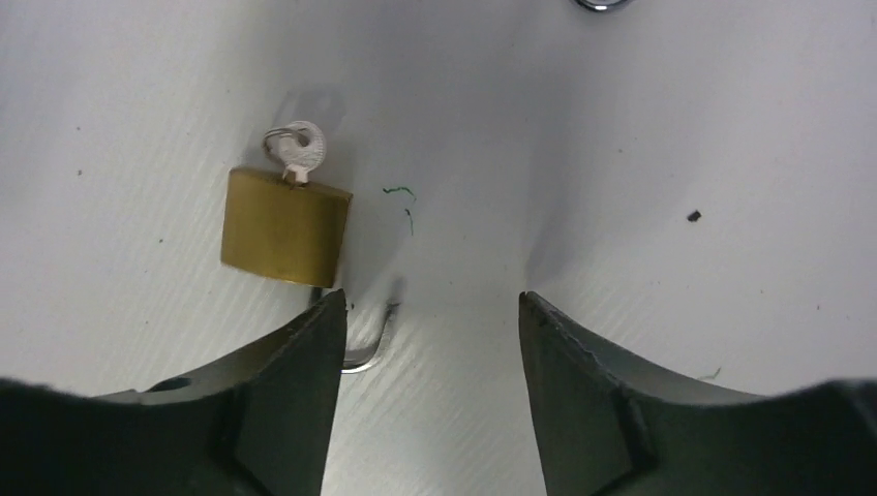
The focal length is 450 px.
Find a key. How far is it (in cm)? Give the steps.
Position in the image: (300, 150)
Edges: (286, 125), (309, 171)
Size in pixels = √((309 − 286)² + (171 − 125)²) = 51 px
Actual size ≈ 1.6 cm
Depth = focal length × actual size ÷ size in pixels = 450 × 1.6 ÷ 51 = 14.1 cm
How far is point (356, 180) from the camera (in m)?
0.144
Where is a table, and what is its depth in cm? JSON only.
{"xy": [641, 164], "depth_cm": 14.5}
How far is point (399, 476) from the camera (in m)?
0.180
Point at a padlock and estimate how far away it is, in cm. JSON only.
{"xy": [284, 227], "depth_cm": 13.4}
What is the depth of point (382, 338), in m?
0.161
